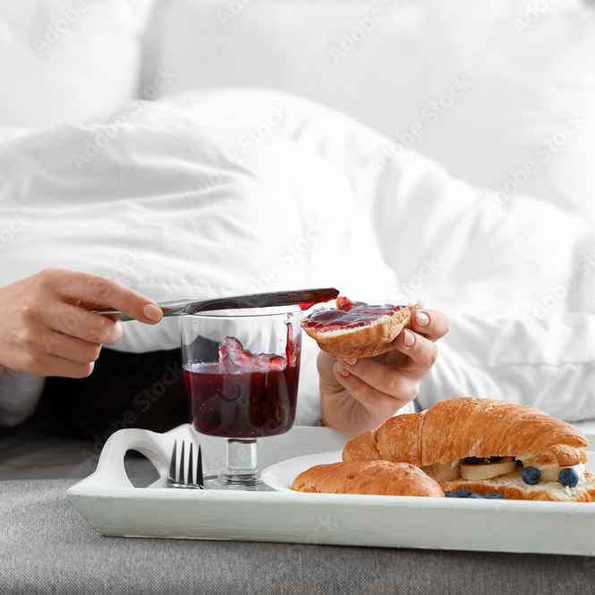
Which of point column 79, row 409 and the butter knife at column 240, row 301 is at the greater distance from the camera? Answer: point column 79, row 409
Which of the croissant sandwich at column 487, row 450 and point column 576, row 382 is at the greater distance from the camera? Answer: point column 576, row 382
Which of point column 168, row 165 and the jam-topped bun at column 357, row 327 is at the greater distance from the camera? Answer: point column 168, row 165
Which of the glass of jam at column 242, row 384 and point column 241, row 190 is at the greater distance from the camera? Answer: point column 241, row 190
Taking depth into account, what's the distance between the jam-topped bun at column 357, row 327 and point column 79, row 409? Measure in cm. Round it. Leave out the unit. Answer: 36
